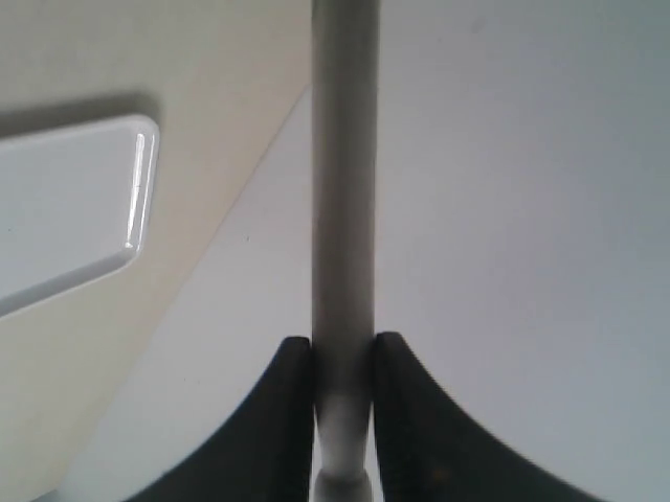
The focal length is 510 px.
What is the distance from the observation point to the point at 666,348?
40.7 cm

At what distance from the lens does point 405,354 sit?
0.104 metres

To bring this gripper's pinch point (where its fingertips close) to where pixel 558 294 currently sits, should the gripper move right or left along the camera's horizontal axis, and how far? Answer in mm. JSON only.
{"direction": "right", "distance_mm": 192}

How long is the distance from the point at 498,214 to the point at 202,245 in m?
0.363

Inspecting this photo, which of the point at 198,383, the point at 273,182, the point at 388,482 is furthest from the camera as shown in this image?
the point at 198,383

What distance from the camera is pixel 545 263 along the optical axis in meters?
0.452

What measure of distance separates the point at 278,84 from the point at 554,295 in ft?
1.121

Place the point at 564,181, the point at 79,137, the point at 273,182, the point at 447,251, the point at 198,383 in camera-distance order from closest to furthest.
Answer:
the point at 79,137, the point at 564,181, the point at 447,251, the point at 273,182, the point at 198,383

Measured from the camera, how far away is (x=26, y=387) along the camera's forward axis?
1.880 ft

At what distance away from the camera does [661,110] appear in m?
0.412

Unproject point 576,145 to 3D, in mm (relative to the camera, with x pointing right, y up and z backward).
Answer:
(206, 73, -442)

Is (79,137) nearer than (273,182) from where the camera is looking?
Yes

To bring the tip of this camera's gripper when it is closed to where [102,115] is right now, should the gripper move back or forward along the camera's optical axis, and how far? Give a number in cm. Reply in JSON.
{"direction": "forward", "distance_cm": 28.6}

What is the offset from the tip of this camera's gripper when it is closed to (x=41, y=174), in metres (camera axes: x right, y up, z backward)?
(-0.226, 0.078, -0.281)

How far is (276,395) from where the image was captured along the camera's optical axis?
89 mm

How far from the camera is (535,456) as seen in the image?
0.456m

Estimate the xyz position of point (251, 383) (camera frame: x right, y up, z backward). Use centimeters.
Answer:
(-9.8, -18.3, -62.2)

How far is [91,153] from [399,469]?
41.2cm

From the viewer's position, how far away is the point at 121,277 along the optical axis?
569mm

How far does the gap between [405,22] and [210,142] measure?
0.757 ft

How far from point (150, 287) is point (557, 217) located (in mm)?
456

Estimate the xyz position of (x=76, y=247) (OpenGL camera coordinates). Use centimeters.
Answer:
(-23.7, -1.5, -48.2)

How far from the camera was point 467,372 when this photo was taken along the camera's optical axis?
19.18 inches

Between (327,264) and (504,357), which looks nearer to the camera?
(327,264)

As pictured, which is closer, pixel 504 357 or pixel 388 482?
pixel 388 482

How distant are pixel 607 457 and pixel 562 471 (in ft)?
0.128

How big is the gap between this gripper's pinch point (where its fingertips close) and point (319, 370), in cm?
1.2
